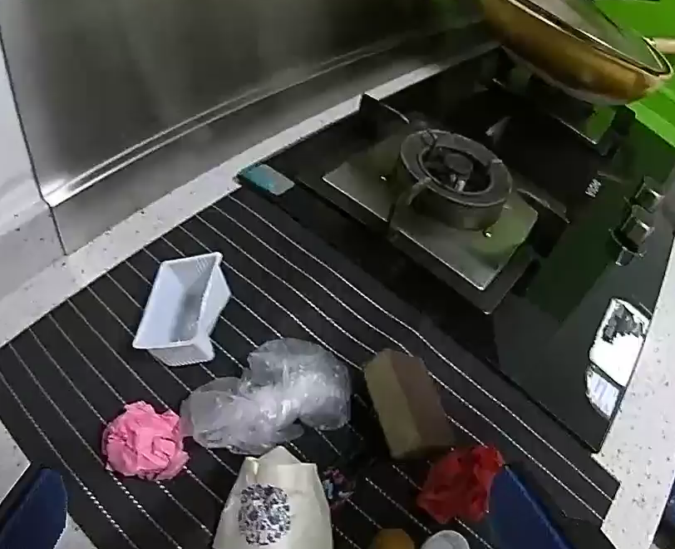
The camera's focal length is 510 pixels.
The real-world distance between the point at x=151, y=146 and the point at x=653, y=87 is approximately 0.642m.
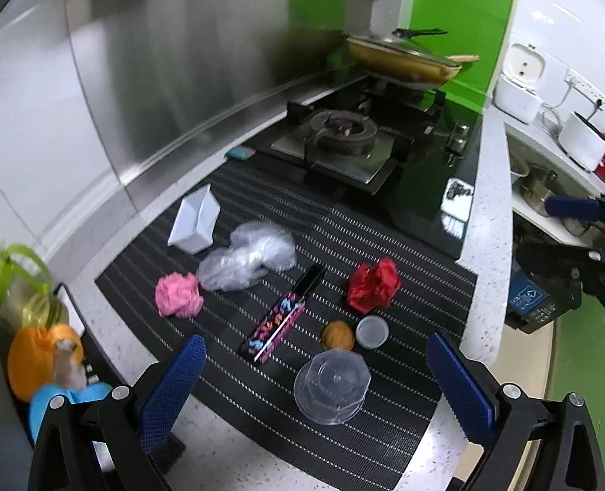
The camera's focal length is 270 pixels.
The real-world distance between the point at x=395, y=429 and the point at x=394, y=74 is approximately 0.697m.
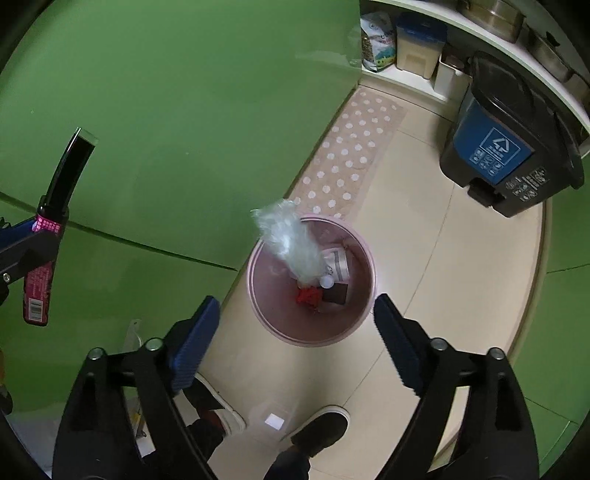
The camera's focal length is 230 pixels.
The real-world distance between the point at x=438, y=268 and the point at x=279, y=186 is approximately 0.510m.
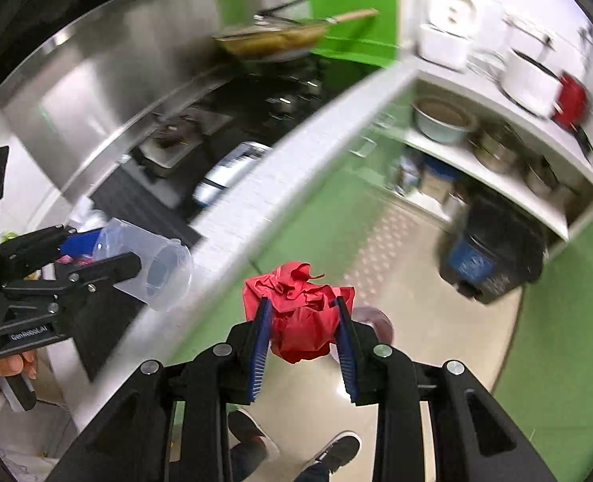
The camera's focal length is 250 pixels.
The real-world distance between the point at x=323, y=48 and the point at x=276, y=252 is approximately 0.857m.
